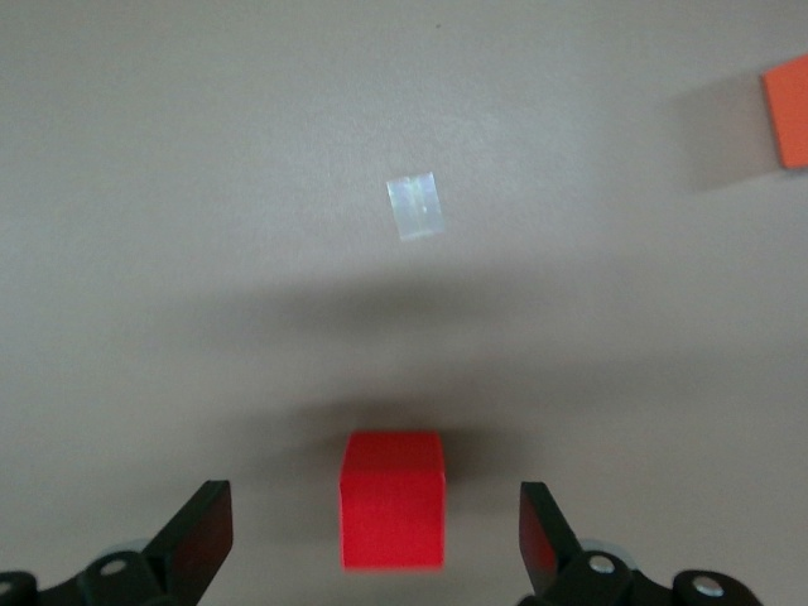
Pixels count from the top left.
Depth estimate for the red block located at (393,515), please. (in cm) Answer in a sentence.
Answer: The depth of the red block located at (393,515) is 22.2 cm.
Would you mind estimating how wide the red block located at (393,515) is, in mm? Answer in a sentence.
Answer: The width of the red block located at (393,515) is 48 mm.
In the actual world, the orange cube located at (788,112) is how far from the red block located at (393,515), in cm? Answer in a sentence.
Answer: As the crow flies, the orange cube located at (788,112) to the red block located at (393,515) is 26.9 cm.
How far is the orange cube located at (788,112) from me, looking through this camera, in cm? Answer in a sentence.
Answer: Along the camera's viewing axis, the orange cube located at (788,112) is 23.5 cm out.
